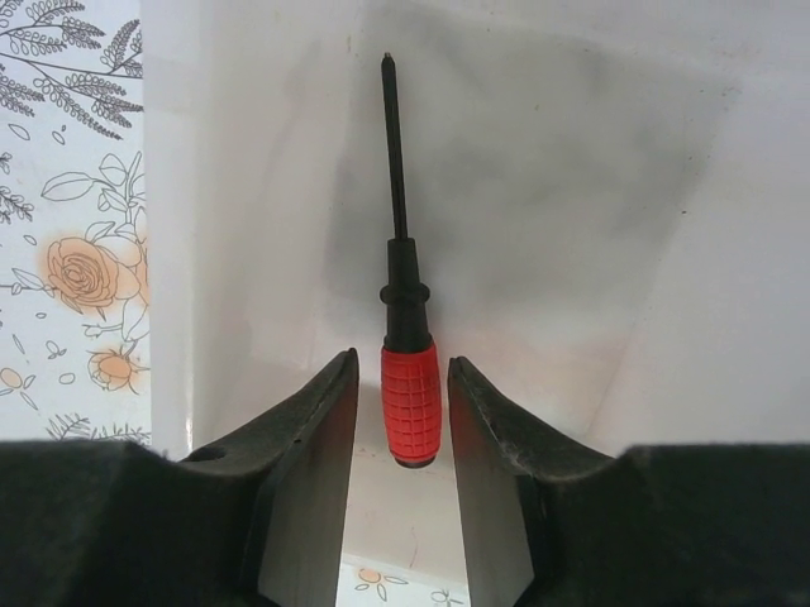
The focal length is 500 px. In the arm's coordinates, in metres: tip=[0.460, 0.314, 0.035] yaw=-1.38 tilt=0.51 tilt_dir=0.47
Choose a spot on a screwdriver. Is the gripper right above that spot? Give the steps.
Screwdriver: at (413, 404)
Spot straight below the gripper: (401, 365)
Offset right in the picture: about 0.004 m
Offset up in the picture: about -0.009 m
Picture right, in the arm's axes = (cos(yaw), sin(yaw)) = (cos(-1.38), sin(-1.38)) = (0.190, -0.982)
Picture up, in the arm's axes = (-sin(yaw), cos(yaw)) = (0.982, 0.190)
Move = offset right * picture right + offset up * picture up = 0.004 * (0.190, -0.982) + (-0.009) * (0.982, 0.190) = (-0.008, -0.006) m
Target = tip + move = (0.460, 0.314) + (-0.008, -0.006) = (0.452, 0.308) m
Distance to move = sqrt((-0.008)^2 + (-0.006)^2) = 0.010 m
Lined up (within 0.02 m)? 0.010 < 0.02, so yes
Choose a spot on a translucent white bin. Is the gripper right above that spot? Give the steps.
Translucent white bin: at (570, 191)
Spot straight below the gripper: (401, 365)
Offset right in the picture: about 0.045 m
Offset up in the picture: about 0.050 m
Picture right, in the arm's axes = (cos(yaw), sin(yaw)) = (cos(-1.38), sin(-1.38)) = (0.190, -0.982)
Picture up, in the arm's axes = (-sin(yaw), cos(yaw)) = (0.982, 0.190)
Move = offset right * picture right + offset up * picture up = 0.045 * (0.190, -0.982) + 0.050 * (0.982, 0.190) = (0.058, -0.035) m
Target = tip + move = (0.460, 0.314) + (0.058, -0.035) = (0.518, 0.279) m
Distance to move = sqrt(0.058^2 + (-0.035)^2) = 0.068 m
Lined up (within 0.02 m)? 0.068 >= 0.02, so no
